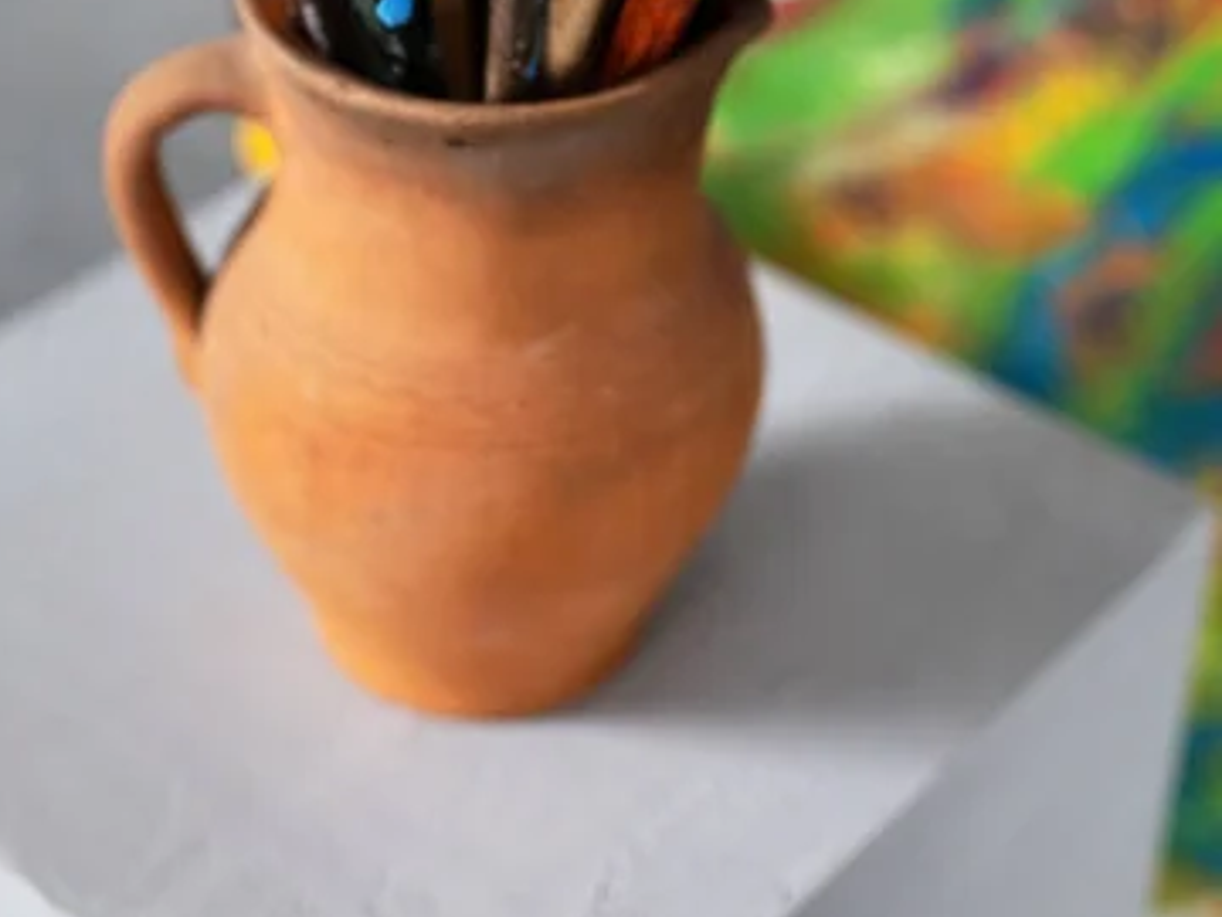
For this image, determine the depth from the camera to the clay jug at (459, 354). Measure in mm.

712 mm

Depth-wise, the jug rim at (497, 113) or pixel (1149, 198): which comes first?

the jug rim at (497, 113)

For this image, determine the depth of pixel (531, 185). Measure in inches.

27.4 in

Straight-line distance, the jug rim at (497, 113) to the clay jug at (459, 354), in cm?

5.9 cm

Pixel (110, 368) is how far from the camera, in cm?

87.2 cm

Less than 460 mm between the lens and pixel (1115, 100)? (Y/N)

N

